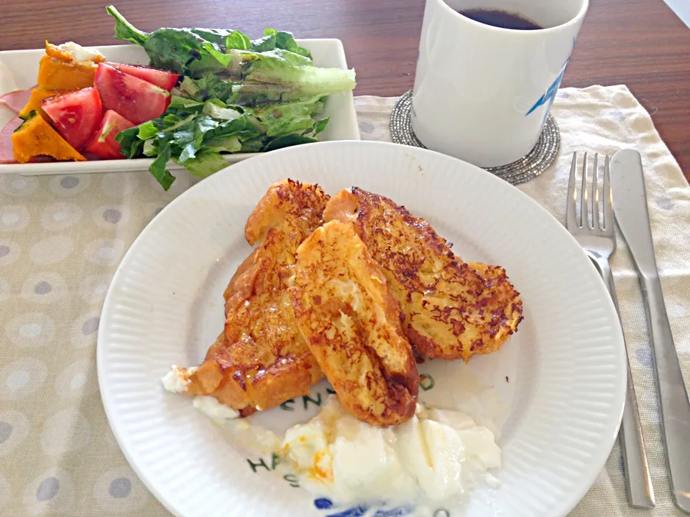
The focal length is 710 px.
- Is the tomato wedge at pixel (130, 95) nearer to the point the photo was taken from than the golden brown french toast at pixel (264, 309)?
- No
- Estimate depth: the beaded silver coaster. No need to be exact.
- 41 cm
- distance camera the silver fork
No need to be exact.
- 37 cm
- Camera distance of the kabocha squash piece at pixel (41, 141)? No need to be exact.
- 38 cm
